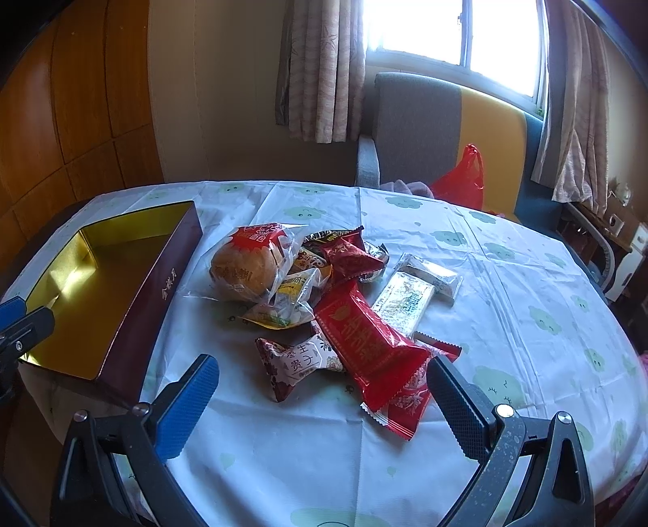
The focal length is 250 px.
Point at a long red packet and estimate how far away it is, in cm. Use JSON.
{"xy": [364, 345], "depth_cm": 19.3}
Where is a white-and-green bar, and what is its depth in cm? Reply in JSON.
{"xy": [404, 300], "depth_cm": 24.1}
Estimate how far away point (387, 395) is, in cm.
16.9
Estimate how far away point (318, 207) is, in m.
0.41
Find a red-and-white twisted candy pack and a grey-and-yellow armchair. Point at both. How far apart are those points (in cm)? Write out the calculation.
Red-and-white twisted candy pack: pixel (299, 360), depth ≈ 17.6 cm
Grey-and-yellow armchair: pixel (426, 121), depth ≈ 82.7 cm
Difference in the image plane ≈ 87.2 cm
Depth difference = 82.7 − 17.6 = 65.1 cm
Total distance = √(difference in the image plane² + depth difference²) = √(87.2² + 65.1²) = 108.8 cm
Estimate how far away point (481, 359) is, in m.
0.21
